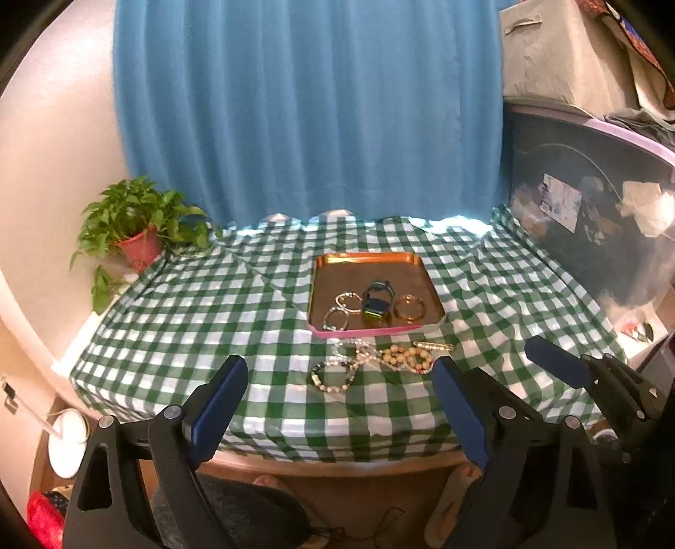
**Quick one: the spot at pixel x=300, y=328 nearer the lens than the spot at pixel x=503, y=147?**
Yes

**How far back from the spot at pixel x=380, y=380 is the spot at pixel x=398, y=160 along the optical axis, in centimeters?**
29.1 centimetres

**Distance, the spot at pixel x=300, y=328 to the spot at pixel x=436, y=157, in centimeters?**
58.5 centimetres

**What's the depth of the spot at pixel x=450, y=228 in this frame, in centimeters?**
75.6 centimetres

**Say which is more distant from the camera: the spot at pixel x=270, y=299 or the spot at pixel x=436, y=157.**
The spot at pixel x=436, y=157

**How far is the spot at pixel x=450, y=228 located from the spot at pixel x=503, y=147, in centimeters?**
34.1 centimetres

